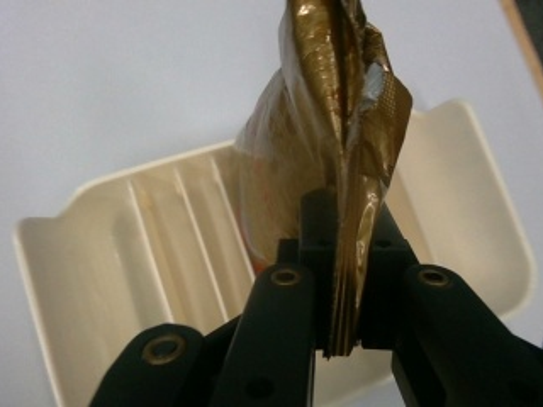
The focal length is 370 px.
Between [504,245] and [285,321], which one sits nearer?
[285,321]

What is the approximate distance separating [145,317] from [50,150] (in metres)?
0.128

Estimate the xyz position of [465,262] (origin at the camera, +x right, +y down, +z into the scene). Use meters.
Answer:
(0.122, 0.037, 0.222)

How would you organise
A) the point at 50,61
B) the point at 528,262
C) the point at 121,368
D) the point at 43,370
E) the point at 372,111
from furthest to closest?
the point at 50,61 > the point at 43,370 > the point at 528,262 > the point at 372,111 > the point at 121,368

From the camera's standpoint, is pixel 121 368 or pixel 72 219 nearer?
pixel 121 368

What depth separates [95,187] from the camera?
0.671 ft

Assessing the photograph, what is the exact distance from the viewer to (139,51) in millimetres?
275

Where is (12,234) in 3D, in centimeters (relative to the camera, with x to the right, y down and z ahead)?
(-16.2, 2.0, 24.5)

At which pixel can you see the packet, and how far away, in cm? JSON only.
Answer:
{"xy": [328, 128], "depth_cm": 7.8}

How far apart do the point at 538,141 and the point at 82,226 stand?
0.369 m

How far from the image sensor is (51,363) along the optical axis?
15.5cm

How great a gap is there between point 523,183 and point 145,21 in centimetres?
33.5

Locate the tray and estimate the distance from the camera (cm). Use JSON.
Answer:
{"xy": [95, 280], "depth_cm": 23.4}

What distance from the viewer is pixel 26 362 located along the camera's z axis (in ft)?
0.767

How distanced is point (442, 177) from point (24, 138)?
0.896ft

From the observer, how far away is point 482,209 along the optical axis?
20.8 cm

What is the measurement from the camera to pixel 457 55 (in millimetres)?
315

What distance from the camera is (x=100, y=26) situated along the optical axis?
274 millimetres

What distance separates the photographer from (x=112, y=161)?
0.260m
